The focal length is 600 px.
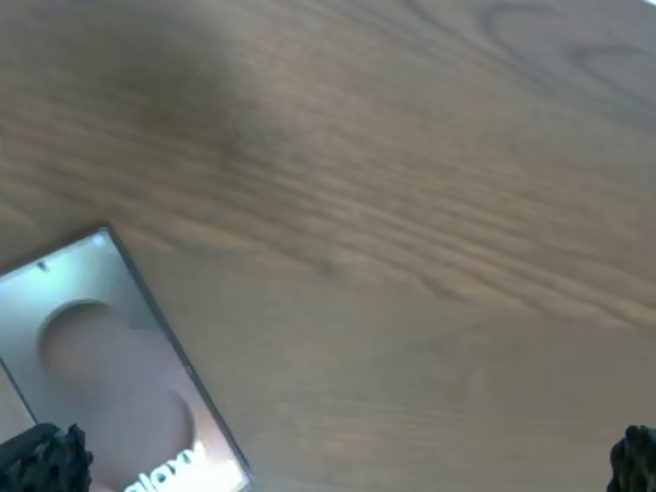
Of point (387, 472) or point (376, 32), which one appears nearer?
point (387, 472)

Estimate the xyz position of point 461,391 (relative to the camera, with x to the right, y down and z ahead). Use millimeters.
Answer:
(91, 99, 407)

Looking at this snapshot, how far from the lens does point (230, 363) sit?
34.9cm

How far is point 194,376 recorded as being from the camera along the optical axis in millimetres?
336

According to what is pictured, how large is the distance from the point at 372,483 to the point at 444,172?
0.22 meters

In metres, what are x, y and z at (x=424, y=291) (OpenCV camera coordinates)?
(0.067, 0.031, 0.414)

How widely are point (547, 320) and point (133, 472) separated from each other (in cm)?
30.9

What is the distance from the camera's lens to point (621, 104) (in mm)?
553

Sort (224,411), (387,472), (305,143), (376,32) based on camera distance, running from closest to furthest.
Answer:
1. (224,411)
2. (387,472)
3. (305,143)
4. (376,32)

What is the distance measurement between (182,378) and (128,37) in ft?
0.68

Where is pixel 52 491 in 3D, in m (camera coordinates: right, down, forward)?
(-0.043, 0.039, 0.095)

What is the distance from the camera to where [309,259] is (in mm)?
385

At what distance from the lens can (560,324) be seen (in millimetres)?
457

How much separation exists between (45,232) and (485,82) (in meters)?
0.35

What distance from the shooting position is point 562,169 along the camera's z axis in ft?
1.63

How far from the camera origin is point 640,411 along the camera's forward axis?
0.47 m

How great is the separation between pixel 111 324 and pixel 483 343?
0.25 m

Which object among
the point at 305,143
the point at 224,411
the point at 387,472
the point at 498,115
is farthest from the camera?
the point at 498,115

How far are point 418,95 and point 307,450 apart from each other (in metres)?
0.27

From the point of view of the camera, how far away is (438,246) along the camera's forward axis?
42.8 cm

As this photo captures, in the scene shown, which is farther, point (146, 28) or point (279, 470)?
point (146, 28)

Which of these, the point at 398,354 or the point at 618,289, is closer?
the point at 398,354

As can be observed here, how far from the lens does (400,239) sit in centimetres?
41.6
